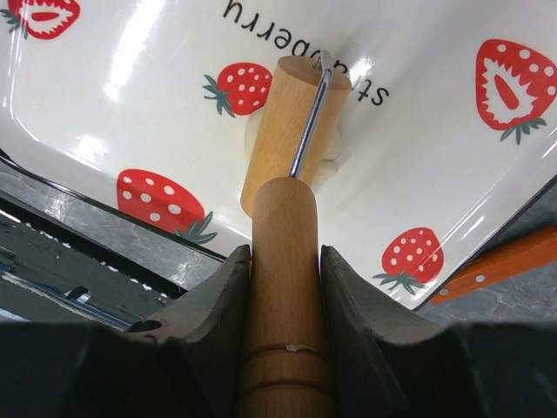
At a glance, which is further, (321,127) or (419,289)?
(419,289)

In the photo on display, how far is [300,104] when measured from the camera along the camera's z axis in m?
0.181

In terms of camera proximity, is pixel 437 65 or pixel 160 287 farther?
pixel 160 287

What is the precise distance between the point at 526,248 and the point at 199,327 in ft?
0.918

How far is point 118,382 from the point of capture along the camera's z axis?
37mm

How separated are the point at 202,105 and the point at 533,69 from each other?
0.204 meters

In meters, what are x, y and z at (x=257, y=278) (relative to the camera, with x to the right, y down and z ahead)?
(-0.007, 0.024, 0.129)

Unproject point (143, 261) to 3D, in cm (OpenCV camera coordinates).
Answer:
(-11.6, 4.5, 32.6)

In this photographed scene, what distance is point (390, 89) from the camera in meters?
0.230

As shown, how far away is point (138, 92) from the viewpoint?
243 millimetres

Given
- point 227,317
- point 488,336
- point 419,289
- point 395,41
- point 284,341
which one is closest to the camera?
point 488,336

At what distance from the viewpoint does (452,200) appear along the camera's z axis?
26.9 centimetres

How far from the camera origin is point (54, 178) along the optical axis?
0.925ft

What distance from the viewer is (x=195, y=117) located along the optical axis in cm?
24.9

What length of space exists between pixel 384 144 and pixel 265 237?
0.469 feet

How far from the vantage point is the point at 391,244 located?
29.3 cm

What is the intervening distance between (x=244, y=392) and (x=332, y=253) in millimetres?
53
